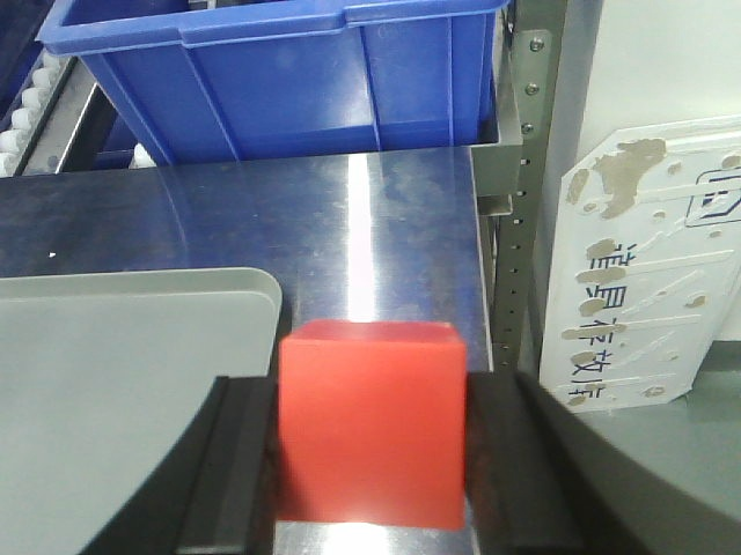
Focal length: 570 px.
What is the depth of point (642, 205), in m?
0.800
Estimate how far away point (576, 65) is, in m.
0.705
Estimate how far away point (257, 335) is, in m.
0.384
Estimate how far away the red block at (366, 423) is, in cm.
10.2
